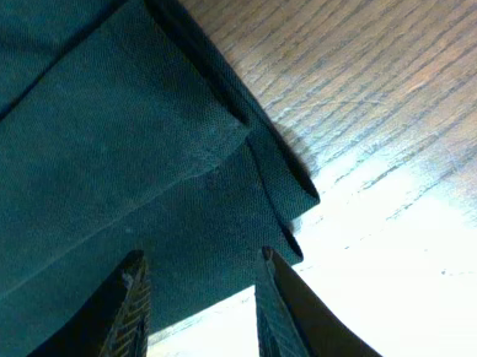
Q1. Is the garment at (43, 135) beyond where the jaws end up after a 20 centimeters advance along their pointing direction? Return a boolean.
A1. false

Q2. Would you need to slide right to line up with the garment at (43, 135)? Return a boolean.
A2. false

